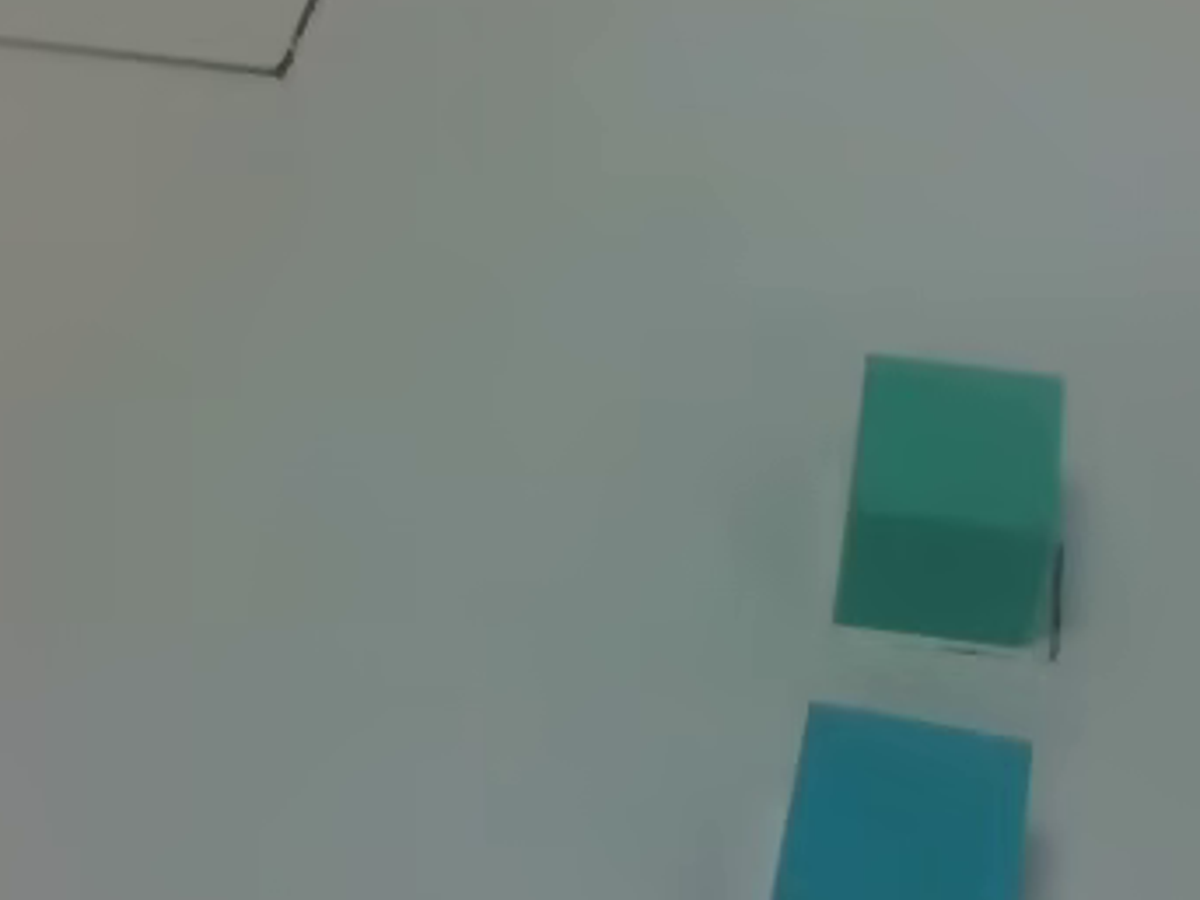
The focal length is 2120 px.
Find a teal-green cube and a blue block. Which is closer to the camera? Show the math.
Teal-green cube: pixel (956, 488), depth ≈ 41.0 cm
Blue block: pixel (907, 821), depth ≈ 36.3 cm
Depths: 36.3 < 41.0
Closer: blue block
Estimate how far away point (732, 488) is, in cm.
45.6
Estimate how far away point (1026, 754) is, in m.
0.371
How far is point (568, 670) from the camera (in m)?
0.425
